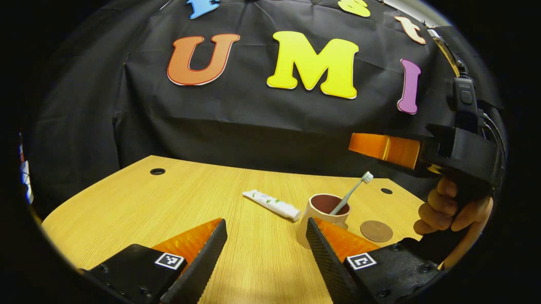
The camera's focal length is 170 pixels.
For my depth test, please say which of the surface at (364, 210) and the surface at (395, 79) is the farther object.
the surface at (395, 79)
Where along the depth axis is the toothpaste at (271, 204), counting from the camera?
34.1 cm
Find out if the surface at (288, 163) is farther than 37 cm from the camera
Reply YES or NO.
YES
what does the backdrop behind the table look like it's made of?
It looks like black fabric, with visible creases and folds.
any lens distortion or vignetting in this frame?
Yes, there's strong wide-angle distortion and the corners are black.
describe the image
Fisheye gripper view of a light wood table with a toothpaste tube and a toothbrush in a cup, a hand holding another orange-tipped gripper at right, and colorful letters on a black backdrop.
